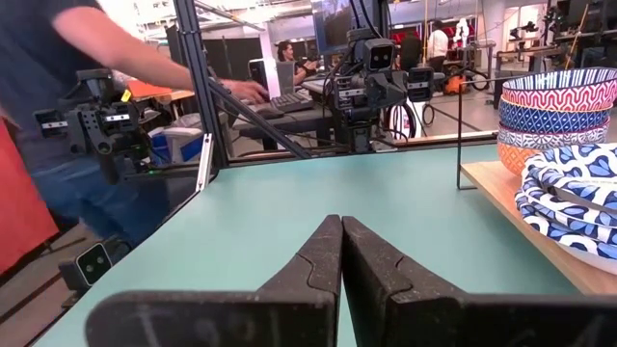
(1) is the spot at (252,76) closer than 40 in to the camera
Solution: No
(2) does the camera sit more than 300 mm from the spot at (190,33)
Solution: Yes
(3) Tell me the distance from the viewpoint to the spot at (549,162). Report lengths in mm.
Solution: 333 mm
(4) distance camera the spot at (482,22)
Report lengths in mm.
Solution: 4432 mm
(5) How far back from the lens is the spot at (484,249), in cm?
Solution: 38.8 cm
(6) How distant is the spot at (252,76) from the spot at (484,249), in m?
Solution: 2.032 m
